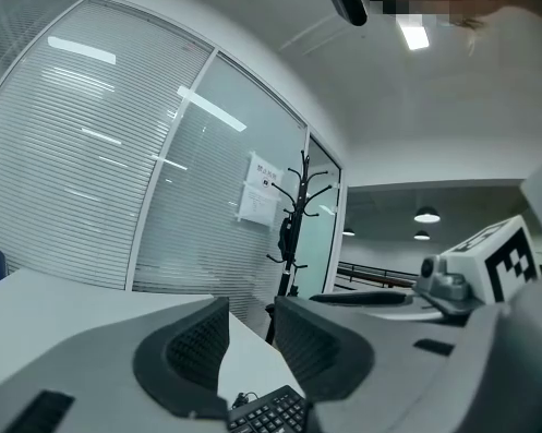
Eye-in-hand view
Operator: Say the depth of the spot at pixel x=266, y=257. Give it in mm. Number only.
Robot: 1187
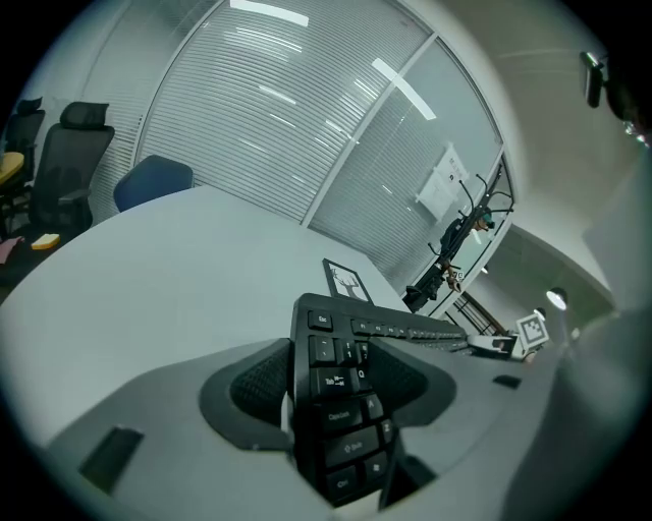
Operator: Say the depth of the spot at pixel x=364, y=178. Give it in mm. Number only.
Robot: 753
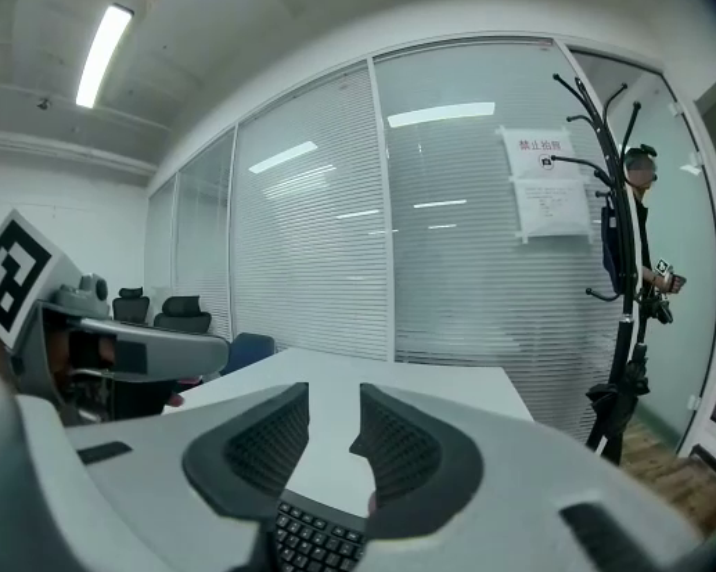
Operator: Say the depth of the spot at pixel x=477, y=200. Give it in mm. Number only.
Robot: 734
